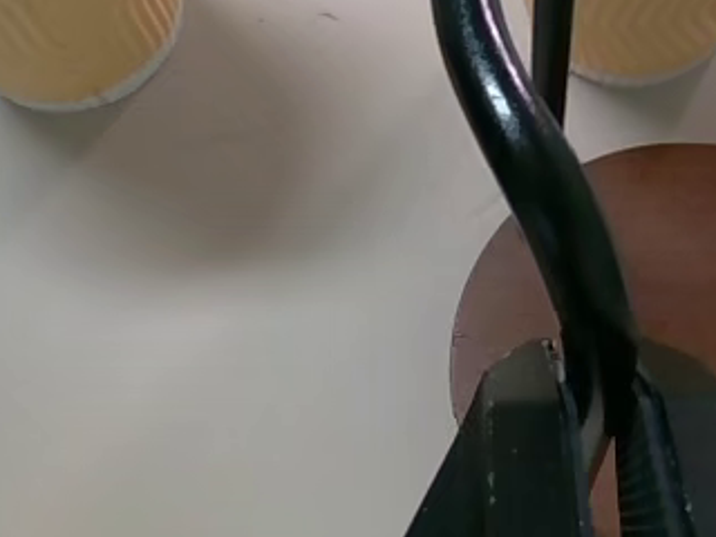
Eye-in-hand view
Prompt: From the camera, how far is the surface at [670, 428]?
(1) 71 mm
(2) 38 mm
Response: 1

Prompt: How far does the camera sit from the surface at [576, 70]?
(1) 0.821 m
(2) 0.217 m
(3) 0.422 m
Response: 2

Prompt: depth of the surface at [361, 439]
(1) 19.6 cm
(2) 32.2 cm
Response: 1

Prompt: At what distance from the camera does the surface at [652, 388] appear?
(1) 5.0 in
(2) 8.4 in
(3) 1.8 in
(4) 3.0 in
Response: 4

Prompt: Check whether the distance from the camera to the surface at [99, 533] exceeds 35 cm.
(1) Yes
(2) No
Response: 2

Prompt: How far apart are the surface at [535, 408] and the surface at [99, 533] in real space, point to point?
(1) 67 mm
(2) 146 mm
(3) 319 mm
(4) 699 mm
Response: 2

